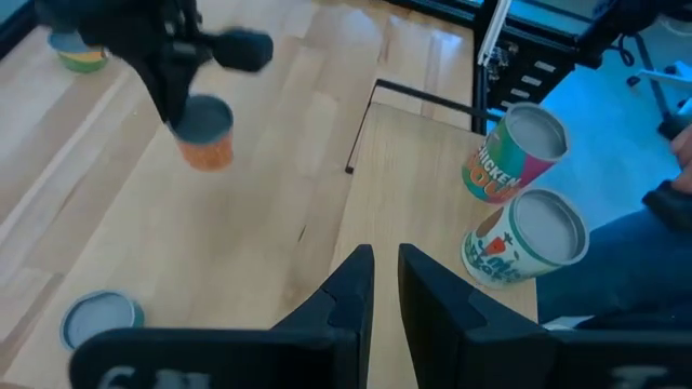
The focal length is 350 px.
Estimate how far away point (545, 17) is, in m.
2.612
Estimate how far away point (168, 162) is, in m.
0.475
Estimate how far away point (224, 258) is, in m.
0.430
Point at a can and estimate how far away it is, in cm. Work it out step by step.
Location: (524, 146)
Opposite edges: (482, 200), (550, 115)
Size in the image = √((550 - 482)² + (200 - 115)²) = 109 px
Real size ≈ 10.1 cm
Depth = focal length · real size / size in the image = 350 · 10.1 / 109 = 32.4 cm
